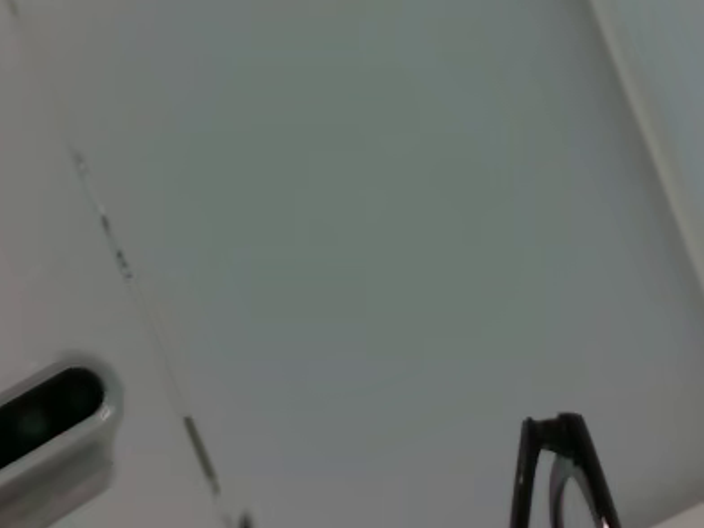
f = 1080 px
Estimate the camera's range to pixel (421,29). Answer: Somewhere near 72.9 centimeters.
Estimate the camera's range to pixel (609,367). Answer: Somewhere near 77.6 centimeters.
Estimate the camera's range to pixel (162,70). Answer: Somewhere near 69.0 centimeters.
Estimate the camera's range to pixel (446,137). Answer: Somewhere near 73.7 centimeters.
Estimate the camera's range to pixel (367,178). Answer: Somewhere near 72.5 centimeters.
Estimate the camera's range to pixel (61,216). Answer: Somewhere near 68.0 centimeters.
